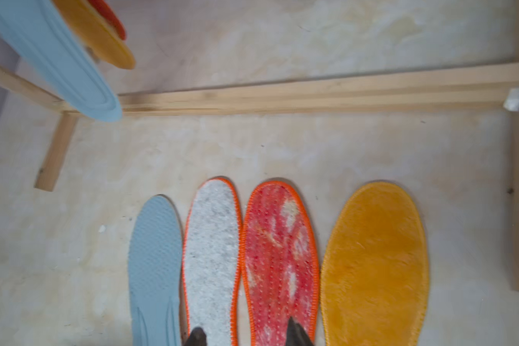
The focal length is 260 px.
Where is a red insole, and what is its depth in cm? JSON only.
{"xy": [278, 259], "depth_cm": 24.8}
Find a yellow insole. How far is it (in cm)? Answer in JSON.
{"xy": [376, 259], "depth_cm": 21.5}
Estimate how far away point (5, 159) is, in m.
0.546
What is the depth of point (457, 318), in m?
0.189
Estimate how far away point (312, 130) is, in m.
0.274
